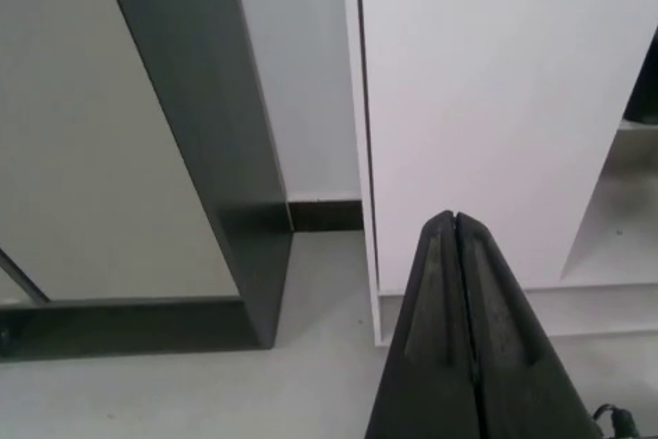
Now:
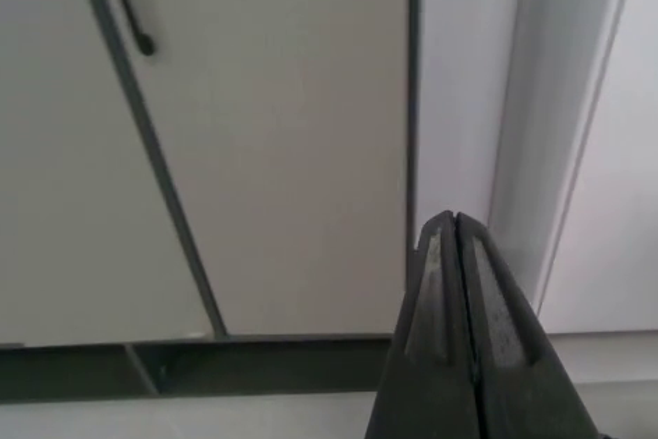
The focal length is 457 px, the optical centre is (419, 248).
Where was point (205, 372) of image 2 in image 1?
[55, 335]
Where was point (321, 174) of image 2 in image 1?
[74, 130]
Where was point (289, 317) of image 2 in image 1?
[107, 282]
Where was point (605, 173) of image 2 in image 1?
[405, 125]
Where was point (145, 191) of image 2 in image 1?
out of view
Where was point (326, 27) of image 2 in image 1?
out of view
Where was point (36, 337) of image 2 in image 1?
out of view
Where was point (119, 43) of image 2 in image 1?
out of view
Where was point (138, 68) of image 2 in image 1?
out of view
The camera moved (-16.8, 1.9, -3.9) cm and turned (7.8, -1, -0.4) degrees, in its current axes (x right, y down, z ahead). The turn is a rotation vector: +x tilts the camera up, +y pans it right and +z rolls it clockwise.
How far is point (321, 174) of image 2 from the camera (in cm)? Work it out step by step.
Match in image 1: (74, 130)
Lens distortion: small
Without the rotation = (74, 130) rotated by (-7.8, 1, 0.4) degrees = (95, 193)
Disparity in x = 95 − 321 = -226 px
Pixels from centre = 95 − 419 = -324 px
Depth = (focal length × move right − pixels from centre × move ahead) / disparity = (457 × (-16.8) − (-324) × (-3.9)) / (-226) = (-7677.6 − 1263.6) / (-226) = -8941.2 / (-226) = 39.6 cm
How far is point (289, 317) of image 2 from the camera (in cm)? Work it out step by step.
Match in image 1: (107, 282)
Lens distortion: small
Without the rotation = (107, 282) rotated by (-7.8, 1, 0.4) degrees = (112, 343)
Disparity in x = 112 − 289 = -177 px
Pixels from centre = 112 − 419 = -307 px
Depth = (focal length × move right − pixels from centre × move ahead) / disparity = (457 × (-16.8) − (-307) × (-3.9)) / (-177) = (-7677.6 − 1197.3) / (-177) = -8874.9 / (-177) = 50.1 cm
